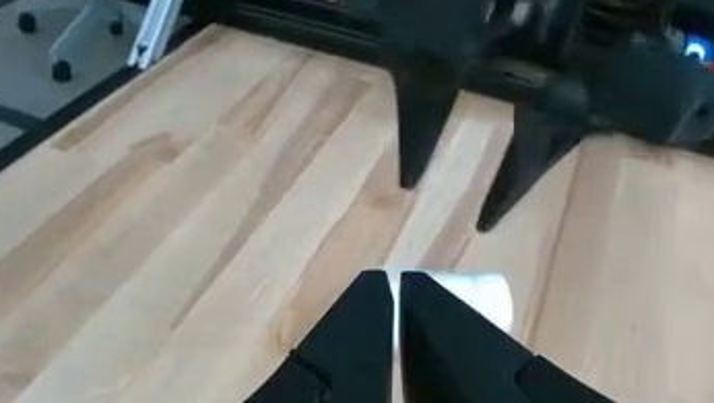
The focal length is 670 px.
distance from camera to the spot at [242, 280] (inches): 15.9
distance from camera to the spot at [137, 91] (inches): 22.0
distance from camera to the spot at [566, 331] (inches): 15.5
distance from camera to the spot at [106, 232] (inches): 16.7
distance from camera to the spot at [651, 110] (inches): 10.1
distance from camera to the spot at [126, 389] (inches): 13.4
